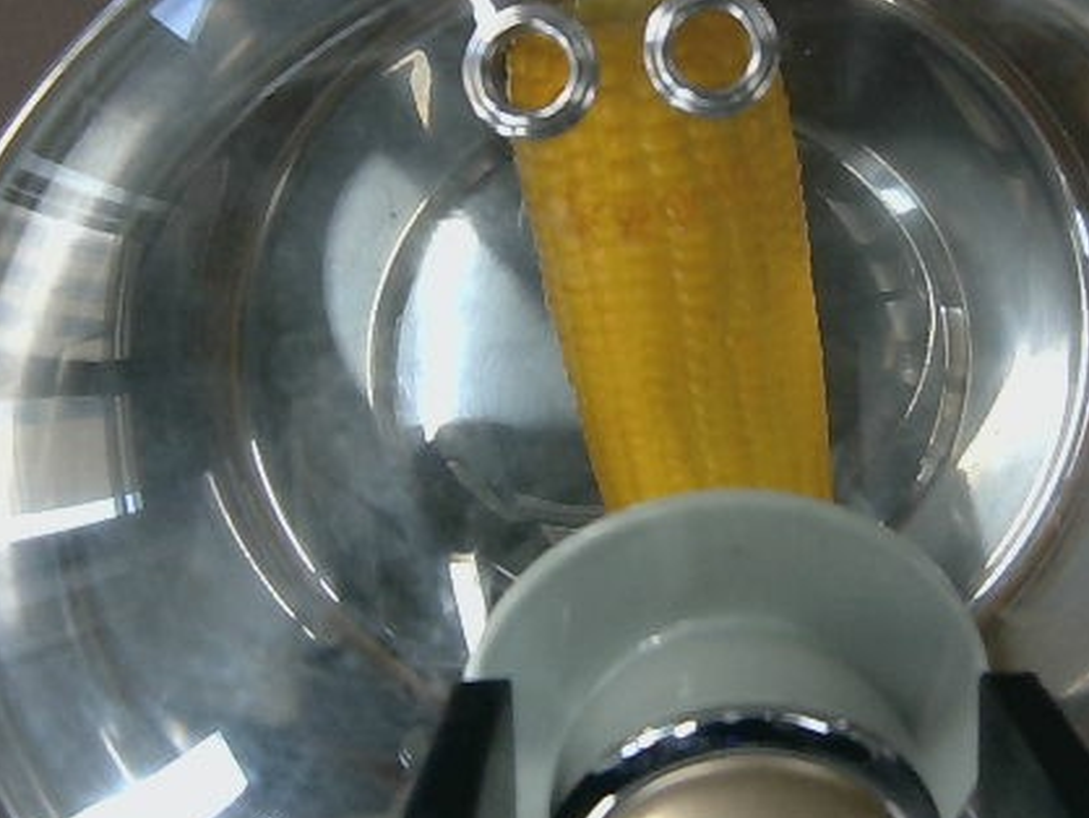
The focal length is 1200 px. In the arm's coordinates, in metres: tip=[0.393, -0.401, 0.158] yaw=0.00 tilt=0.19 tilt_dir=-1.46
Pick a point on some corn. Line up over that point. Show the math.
Corn: pixel (665, 212)
Spot straight below the gripper: (743, 734)
Offset right in the image ~ -0.008 m
Offset up in the image ~ 0.056 m
Image right, in the arm's axes = (cos(yaw), sin(yaw)) = (cos(0.00), sin(0.00)) = (1.000, 0.000)
Image up, in the arm's axes = (-sin(yaw), cos(yaw)) = (0.000, 1.000)
Move = offset right * image right + offset up * image up = -0.008 * (1.000, 0.000) + 0.056 * (0.000, 1.000) = (-0.008, 0.056) m
Target = tip + move = (0.393, -0.401) + (-0.008, 0.056) = (0.385, -0.345) m
Length of the move = sqrt((-0.008)**2 + 0.056**2) = 0.057 m
Lined up already (within 0.02 m)? 0.057 >= 0.02, so no
